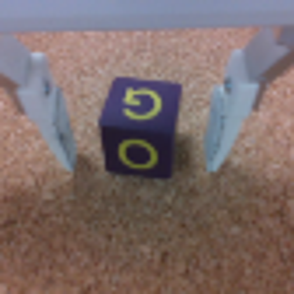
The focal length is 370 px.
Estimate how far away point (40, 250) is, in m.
0.163
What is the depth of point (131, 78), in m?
0.184
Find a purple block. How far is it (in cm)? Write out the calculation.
Position in the image: (138, 120)
Edge pixels: (132, 174), (143, 80)
Size in pixels = sqrt((143 - 132)^2 + (174 - 80)^2) = 95 px
True size: about 4.7 cm
Distance from the camera = focal length * true size / size in pixels = 370 * 4.7 / 95 = 18.3 cm
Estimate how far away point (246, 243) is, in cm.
16.5
